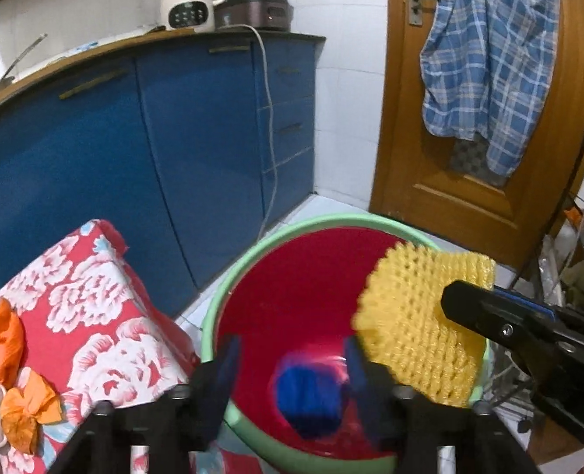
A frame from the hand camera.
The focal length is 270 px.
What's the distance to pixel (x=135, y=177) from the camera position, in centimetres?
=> 53.4 centimetres, roughly.
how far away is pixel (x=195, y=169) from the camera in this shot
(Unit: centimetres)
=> Maybe 68.5 centimetres.
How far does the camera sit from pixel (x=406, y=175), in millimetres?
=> I'd estimate 1022 millimetres.
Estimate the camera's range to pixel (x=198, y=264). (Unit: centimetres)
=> That's 81.8 centimetres.
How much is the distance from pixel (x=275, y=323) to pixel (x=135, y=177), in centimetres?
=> About 46.6 centimetres apart.
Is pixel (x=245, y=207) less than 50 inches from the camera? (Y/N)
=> Y
